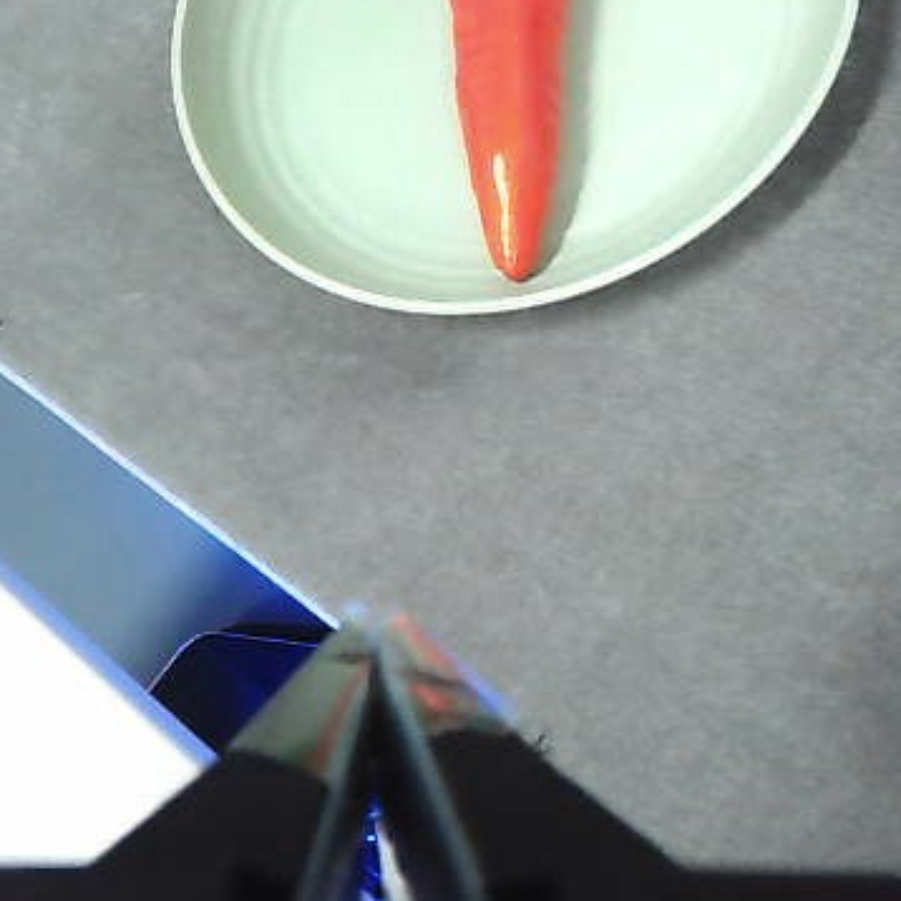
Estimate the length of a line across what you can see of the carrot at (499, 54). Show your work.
Physical size ≈ 3.0 cm
Endpoints: (456, 54), (562, 54)
Size in the image = 562 - 456 = 106 px
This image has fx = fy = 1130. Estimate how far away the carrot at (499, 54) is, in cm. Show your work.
Depth = focal length * physical size / size in the image = 1130 * 3.0 / 106 = 32.0 cm
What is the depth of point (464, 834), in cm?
8.4
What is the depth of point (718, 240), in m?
0.312
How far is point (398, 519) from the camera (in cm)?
31.4
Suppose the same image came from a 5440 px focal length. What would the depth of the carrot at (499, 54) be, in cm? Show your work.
Depth = focal length * physical size / size in the image = 5440 * 3.0 / 106 = 154.0 cm
